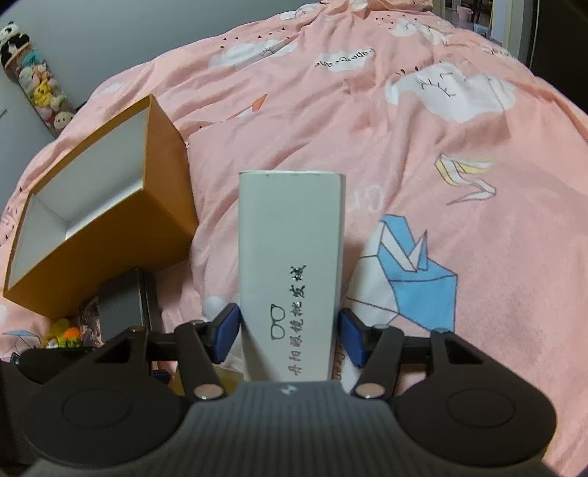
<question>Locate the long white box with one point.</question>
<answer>(290,257)</answer>
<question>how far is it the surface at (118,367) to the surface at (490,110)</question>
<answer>14 inches.</answer>
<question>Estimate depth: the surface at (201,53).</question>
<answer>22 inches.</answer>
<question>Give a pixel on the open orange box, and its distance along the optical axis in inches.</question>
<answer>(110,227), 9 inches</answer>
